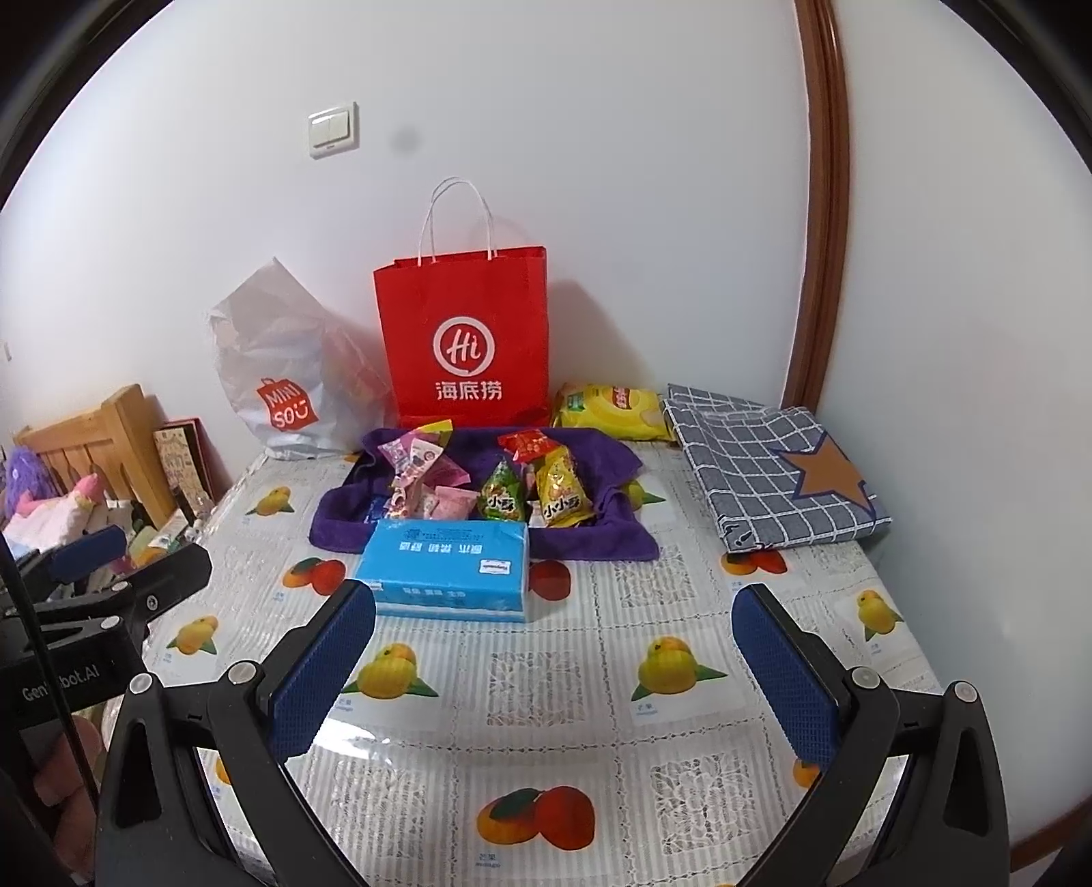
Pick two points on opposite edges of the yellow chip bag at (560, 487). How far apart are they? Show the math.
Real span ≈ 4.5 cm
Endpoints: (539, 497), (579, 480)
Apparent span = √((579 - 539)² + (497 - 480)²) = 43 px
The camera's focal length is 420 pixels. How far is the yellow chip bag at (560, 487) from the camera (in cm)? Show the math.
Distance from the camera = focal length × real span / apparent span = 420 × 4.5 / 43 = 44.0 cm
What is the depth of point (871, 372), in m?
0.494
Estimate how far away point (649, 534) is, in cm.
44.6
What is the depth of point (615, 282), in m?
0.611
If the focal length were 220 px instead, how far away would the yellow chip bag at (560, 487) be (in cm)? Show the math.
Distance from the camera = focal length × real span / apparent span = 220 × 4.5 / 43 = 23.0 cm
